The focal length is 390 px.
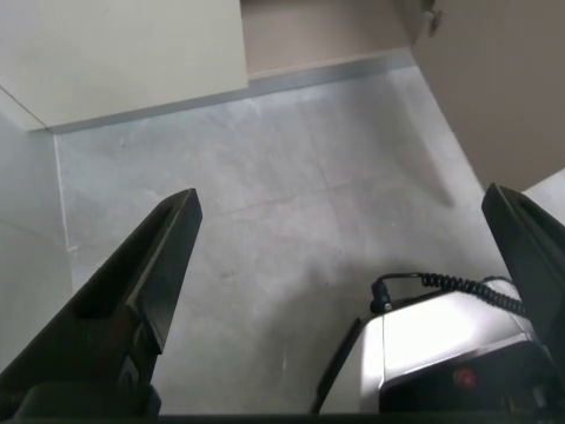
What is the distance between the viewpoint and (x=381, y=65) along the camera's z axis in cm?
90.9

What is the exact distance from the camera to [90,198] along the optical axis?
84.9 cm

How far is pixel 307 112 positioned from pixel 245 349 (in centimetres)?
55.4

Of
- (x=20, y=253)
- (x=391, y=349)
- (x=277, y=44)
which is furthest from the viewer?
(x=277, y=44)

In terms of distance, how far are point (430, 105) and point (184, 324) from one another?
770 mm

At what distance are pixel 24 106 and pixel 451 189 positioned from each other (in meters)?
0.873

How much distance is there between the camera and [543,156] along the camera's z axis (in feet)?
1.986

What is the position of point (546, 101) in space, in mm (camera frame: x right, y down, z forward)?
(412, -172, 562)

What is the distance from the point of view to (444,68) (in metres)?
0.760

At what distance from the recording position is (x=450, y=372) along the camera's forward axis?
0.520 m

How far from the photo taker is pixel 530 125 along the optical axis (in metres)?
0.606

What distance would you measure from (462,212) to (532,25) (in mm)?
427

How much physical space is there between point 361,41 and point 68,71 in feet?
1.828

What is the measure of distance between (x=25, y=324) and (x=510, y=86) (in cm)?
87.6

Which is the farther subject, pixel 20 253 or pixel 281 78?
pixel 281 78

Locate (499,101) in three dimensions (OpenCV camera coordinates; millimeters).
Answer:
(387, -197, 651)

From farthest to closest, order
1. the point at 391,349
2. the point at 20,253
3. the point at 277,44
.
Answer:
1. the point at 277,44
2. the point at 20,253
3. the point at 391,349

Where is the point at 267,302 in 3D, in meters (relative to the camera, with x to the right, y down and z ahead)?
(-0.029, 0.183, 0.784)

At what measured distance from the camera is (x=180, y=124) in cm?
90.8

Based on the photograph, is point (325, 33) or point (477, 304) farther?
point (325, 33)

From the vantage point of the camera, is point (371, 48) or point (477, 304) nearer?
point (477, 304)

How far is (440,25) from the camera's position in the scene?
2.392ft

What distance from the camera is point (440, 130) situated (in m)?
0.922
